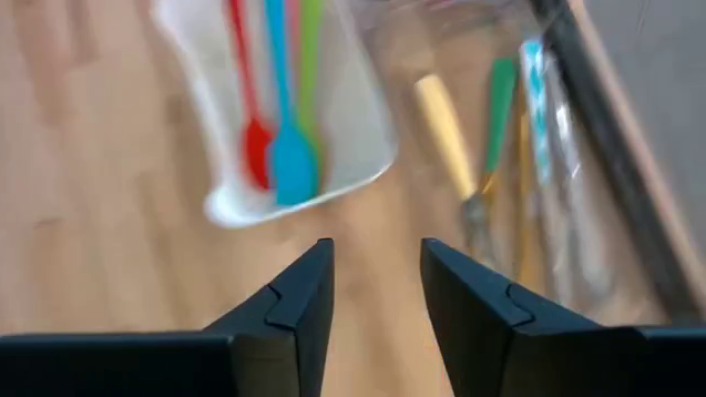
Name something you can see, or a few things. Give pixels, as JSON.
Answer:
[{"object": "clear bin", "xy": [531, 143]}]

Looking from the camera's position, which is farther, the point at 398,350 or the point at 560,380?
the point at 398,350

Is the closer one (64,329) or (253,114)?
(253,114)

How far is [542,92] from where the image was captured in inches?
11.80

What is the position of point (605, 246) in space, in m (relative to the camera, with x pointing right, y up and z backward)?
(0.207, -0.040, -0.295)

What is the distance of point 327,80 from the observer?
322mm

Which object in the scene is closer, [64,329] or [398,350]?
[398,350]

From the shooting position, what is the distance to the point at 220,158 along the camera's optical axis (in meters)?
0.33

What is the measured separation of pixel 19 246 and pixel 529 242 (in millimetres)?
484

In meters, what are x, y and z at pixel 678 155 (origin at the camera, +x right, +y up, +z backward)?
(0.260, 0.034, -0.286)

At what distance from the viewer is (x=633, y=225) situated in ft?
0.94

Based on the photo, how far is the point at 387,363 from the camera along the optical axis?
0.31 meters

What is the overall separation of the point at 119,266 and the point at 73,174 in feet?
0.35

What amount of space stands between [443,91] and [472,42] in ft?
0.17

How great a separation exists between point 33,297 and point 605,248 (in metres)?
0.53

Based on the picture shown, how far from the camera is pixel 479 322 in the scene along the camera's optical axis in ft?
0.23

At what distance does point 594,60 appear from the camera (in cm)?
29.3

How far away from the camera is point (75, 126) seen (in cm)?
36.0
